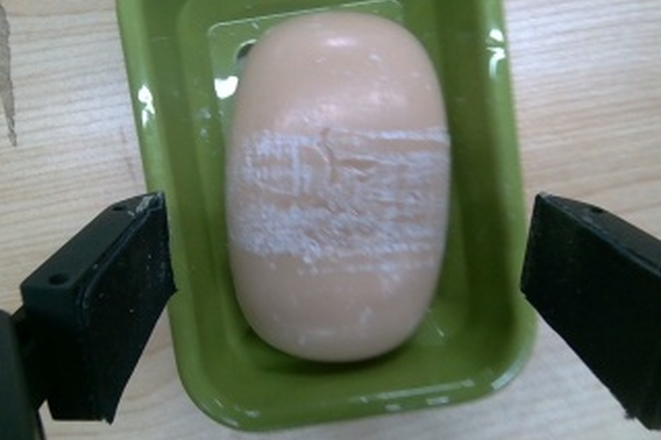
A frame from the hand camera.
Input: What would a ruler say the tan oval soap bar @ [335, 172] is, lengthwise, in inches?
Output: 3.3 inches
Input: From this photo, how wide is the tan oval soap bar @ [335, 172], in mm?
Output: 54 millimeters
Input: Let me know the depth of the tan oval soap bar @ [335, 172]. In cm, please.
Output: 10.5 centimeters
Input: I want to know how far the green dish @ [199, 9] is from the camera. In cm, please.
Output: 12.7 centimeters
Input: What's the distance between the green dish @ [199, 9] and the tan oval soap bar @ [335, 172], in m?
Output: 0.064 meters
